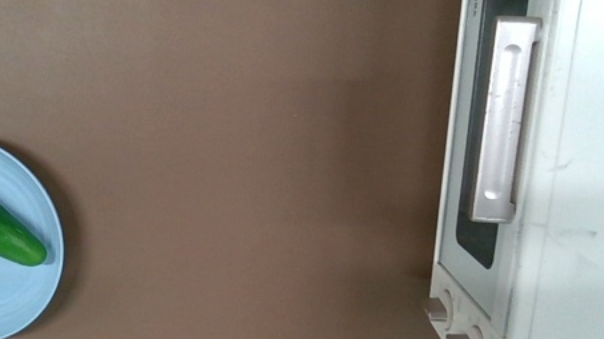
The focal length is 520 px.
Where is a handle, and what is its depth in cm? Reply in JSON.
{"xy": [516, 35], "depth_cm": 31.9}
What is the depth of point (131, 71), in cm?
51.0
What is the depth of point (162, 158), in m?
0.526
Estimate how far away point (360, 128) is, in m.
0.520
